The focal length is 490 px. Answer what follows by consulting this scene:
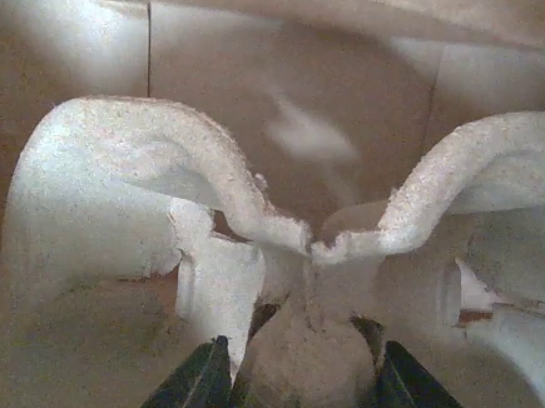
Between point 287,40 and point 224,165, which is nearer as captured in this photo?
point 224,165

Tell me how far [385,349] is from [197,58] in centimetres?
16.5

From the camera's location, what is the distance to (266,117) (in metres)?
0.23

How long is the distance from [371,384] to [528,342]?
0.251 ft

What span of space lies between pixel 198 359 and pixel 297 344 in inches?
0.68

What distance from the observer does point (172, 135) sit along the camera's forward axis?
0.10 m

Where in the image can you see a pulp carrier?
(115, 218)

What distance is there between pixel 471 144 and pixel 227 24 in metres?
0.16

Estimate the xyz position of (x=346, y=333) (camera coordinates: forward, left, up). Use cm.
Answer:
(8.9, -1.3, -2.3)

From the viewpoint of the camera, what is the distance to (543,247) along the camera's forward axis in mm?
131

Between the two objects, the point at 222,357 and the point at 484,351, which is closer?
the point at 222,357

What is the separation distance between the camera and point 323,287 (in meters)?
0.09

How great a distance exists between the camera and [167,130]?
0.10 m

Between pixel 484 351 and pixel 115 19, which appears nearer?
pixel 484 351

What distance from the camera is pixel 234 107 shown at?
222 millimetres

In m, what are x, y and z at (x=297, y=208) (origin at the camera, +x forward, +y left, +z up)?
(0.236, -0.012, -0.002)

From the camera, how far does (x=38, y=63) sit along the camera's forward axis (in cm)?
21.0

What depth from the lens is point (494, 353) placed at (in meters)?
0.14
